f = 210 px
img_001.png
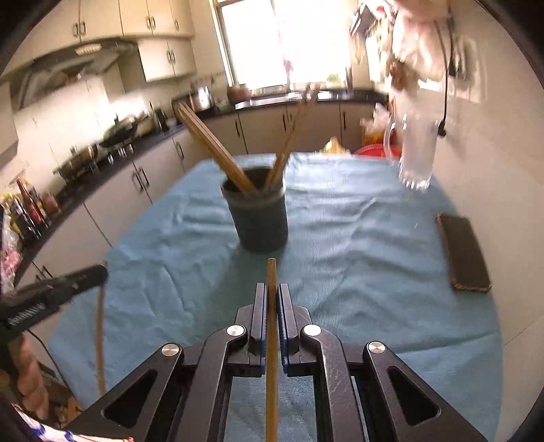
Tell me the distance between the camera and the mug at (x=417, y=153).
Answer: 32.9 centimeters
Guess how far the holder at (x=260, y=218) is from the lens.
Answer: 25.9 centimeters
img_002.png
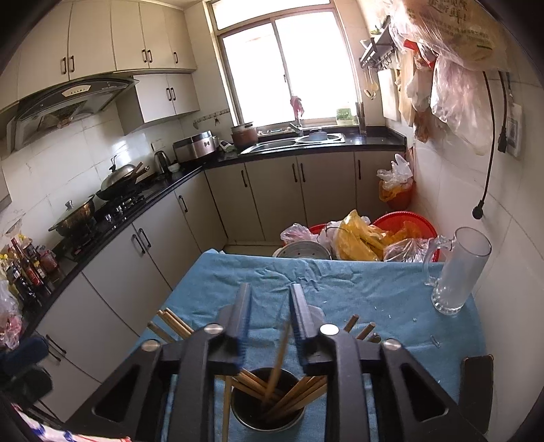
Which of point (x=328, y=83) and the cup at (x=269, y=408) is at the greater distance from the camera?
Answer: point (x=328, y=83)
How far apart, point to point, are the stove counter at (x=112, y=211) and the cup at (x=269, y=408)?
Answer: 128.7 centimeters
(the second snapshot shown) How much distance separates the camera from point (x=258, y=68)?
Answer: 148.4 centimeters
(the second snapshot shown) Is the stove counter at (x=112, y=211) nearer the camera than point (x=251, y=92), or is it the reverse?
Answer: the stove counter at (x=112, y=211)
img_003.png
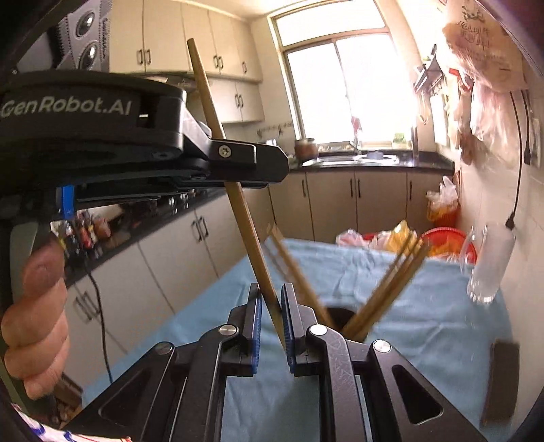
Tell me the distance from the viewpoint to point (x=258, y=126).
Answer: 208.2 centimeters
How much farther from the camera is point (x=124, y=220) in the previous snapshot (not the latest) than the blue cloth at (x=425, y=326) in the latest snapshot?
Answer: 65.8 centimeters
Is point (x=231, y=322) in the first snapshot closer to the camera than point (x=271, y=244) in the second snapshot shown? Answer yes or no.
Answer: yes
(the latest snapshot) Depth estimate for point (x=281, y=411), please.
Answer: 21.1 centimeters
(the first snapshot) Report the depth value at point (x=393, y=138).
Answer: 97.9 centimeters
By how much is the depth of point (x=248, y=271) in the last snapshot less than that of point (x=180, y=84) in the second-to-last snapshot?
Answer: 89.0 centimeters
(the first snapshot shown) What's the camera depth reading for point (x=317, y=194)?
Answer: 39.4 centimeters
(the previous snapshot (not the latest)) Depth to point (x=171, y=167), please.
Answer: 158.5 centimeters
